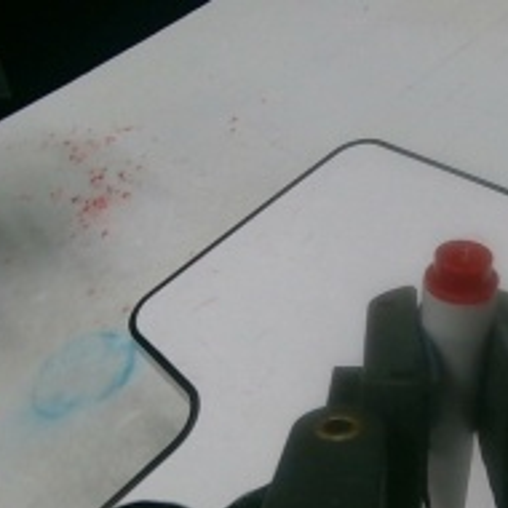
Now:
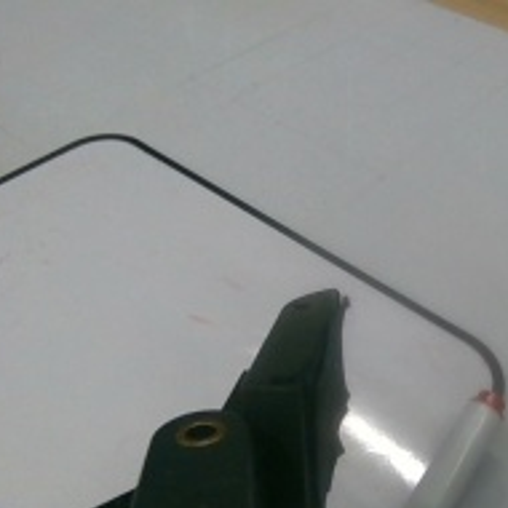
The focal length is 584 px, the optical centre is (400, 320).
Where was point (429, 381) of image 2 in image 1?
out of view
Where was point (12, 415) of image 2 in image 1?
[343, 337]
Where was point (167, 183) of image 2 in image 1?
[411, 170]
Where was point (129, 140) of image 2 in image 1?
[375, 142]
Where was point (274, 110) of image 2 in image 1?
[481, 102]
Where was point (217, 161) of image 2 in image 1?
[445, 149]
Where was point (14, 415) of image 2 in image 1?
[344, 337]
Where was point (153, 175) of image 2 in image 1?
[399, 165]
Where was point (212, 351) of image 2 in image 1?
hidden
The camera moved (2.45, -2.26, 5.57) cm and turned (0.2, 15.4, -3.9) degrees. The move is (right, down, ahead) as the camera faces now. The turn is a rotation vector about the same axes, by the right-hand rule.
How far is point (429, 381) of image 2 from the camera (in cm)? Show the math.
Same point in image 1: out of view, so can't triangulate
Depth ≈ 17.4 cm
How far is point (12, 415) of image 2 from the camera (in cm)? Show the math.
Same point in image 1: (343, 337)
Lens distortion: small
Without the rotation = (343, 337) rotated by (-0.2, -15.4, 3.9) degrees = (175, 330)
Parallax in x = 175 - 12 = 163 px
Pixels from centre = 175 - 400 = -225 px
Depth = (focal length · move right - pixels from centre · move ahead) / parallax = (584 · 2.45 - (-225) · 5.57) / 163 = (1430.8 - (-1253.25)) / 163 = 2684.05 / 163 = 16.5 cm
